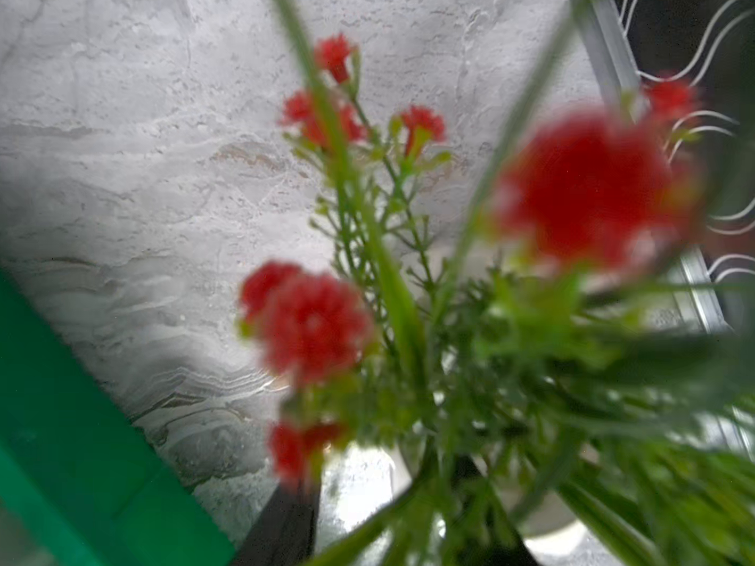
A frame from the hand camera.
[request] In the direction the gripper is pointing, how far off is the green storage box @ (53, 481)?
[reply] 1.3 centimeters
[request] how much do we shift the wrist sideways to center the fingers on the green storage box @ (53, 481)
[reply] Left by 11.1 centimeters
